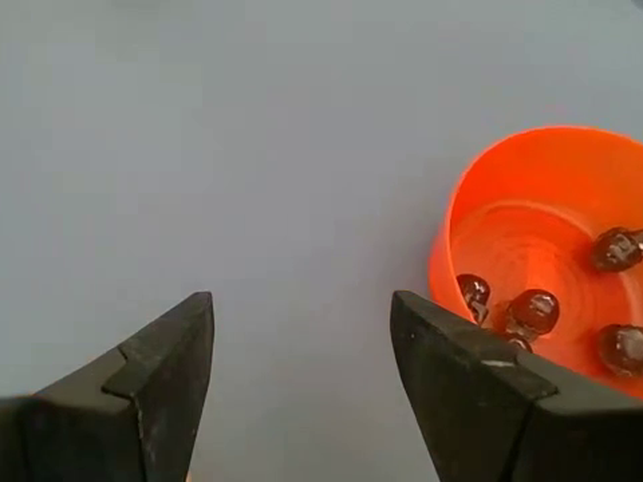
Where does the red-orange bowl at (508, 201) sit laterally compared with the fingertips? Roughly is fine. 11cm right or so.
Estimate the camera's range to the red-orange bowl at (508, 201). Roughly is fine. I'd say 21cm.
